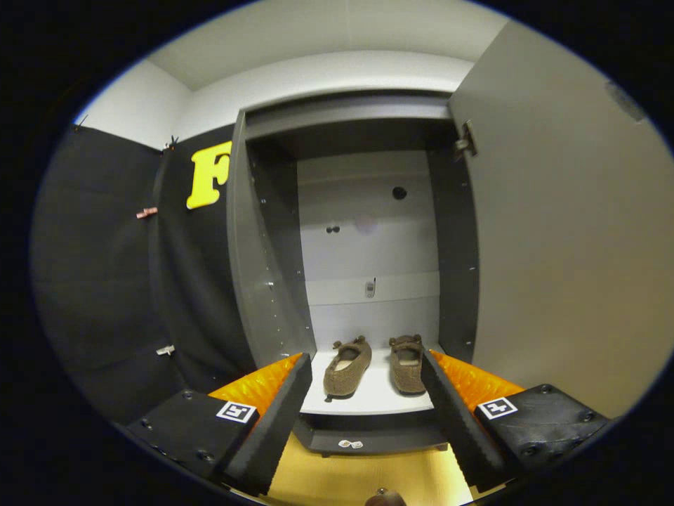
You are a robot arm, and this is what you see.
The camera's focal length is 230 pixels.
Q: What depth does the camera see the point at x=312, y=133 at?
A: 33.1 cm
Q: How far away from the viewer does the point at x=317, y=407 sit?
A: 31.7 cm
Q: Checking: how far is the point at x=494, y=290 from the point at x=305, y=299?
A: 42.9 cm
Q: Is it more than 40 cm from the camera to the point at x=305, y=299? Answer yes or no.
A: Yes
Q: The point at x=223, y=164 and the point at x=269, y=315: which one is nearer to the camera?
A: The point at x=269, y=315
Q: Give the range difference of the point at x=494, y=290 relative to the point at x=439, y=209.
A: -22.5 cm
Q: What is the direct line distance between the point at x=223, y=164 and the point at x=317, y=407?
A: 90.7 cm
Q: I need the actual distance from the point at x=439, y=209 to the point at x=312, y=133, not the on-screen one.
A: 31.9 cm
